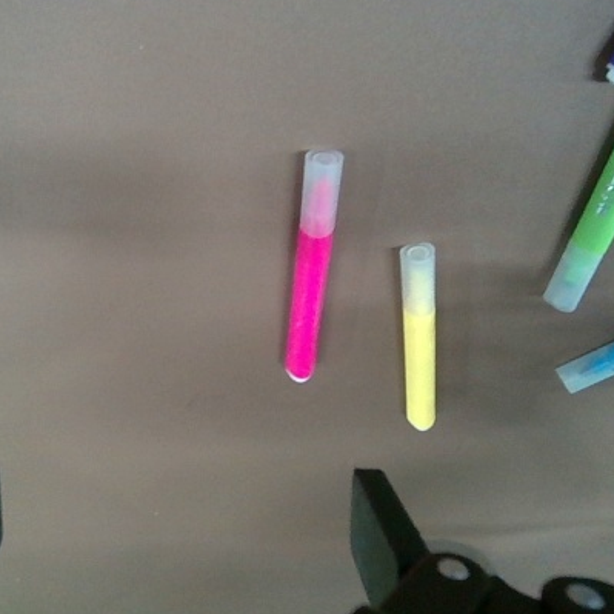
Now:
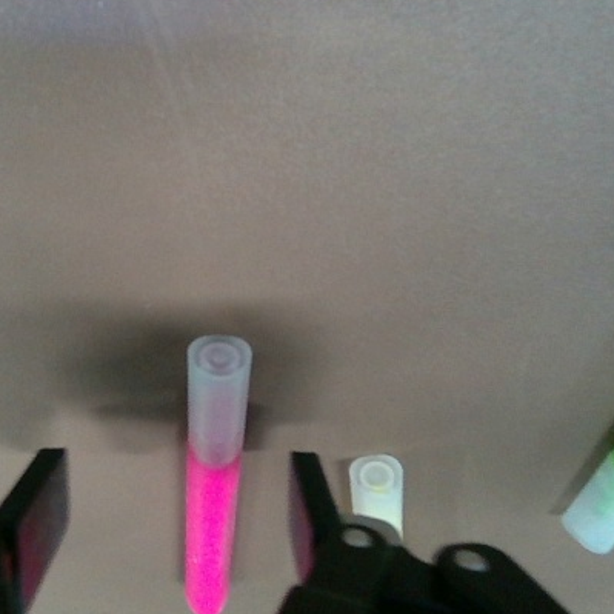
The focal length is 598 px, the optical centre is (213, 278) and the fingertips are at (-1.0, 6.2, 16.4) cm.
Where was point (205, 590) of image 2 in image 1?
[302, 352]
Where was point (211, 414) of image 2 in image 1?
[318, 195]
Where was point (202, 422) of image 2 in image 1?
[312, 201]
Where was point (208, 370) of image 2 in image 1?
[317, 162]
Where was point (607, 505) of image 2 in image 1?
[570, 274]
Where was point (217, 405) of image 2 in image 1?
[322, 188]
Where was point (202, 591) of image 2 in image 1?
[299, 354]
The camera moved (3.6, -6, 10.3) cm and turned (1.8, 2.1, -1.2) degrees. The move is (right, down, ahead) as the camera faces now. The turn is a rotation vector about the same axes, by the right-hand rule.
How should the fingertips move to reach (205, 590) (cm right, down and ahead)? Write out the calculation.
Match in image 1: (302, 352)
Lens distortion: small
Without the rotation = (302, 352) rotated by (-1.8, -2.1, 1.2) degrees = (278, 372)
Parallax in y = 372 - 590 = -218 px
Pixels from centre = 372 - 278 = 94 px
Depth = (focal length · move down - pixels from centre · move ahead) / parallax = (598 · (-6) - 94 · 10.3) / (-218) = (-3588 - 968.2) / (-218) = -4556.2 / (-218) = 20.9 cm
Right of the camera = (x - centre x) · depth / focal length = (205 - 213) · 20.9 / 598 = -0.3 cm
Down from the camera = (y - centre y) · depth / focal length = (590 - 278) · 20.9 / 598 = 10.9 cm
From the fingertips = (right, down, depth) - fingertips = (-0.3, 10.9, 20.9) - (-1.0, 6.2, 16.4) = (0.7, 4.7, 4.5) cm
Between the fingers? no
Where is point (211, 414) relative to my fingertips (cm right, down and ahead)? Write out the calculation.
Match in image 1: (318, 195)
Lens distortion: small
Without the rotation = (318, 195) rotated by (-1.8, -2.1, 1.2) degrees = (297, 216)
Parallax in y = 216 - 414 = -198 px
Pixels from centre = 216 - 278 = -62 px
Depth = (focal length · move down - pixels from centre · move ahead) / parallax = (598 · (-6) - (-62) · 10.3) / (-198) = (-3588 - (-638.6)) / (-198) = -2949.4 / (-198) = 14.9 cm
Right of the camera = (x - centre x) · depth / focal length = (211 - 213) · 14.9 / 598 = 0.0 cm
Down from the camera = (y - centre y) · depth / focal length = (414 - 278) · 14.9 / 598 = 3.4 cm
From the fingertips = (right, down, depth) - fingertips = (0.0, 3.4, 14.9) - (-1.0, 6.2, 16.4) = (1.0, -2.8, -1.5) cm
Between the fingers? no
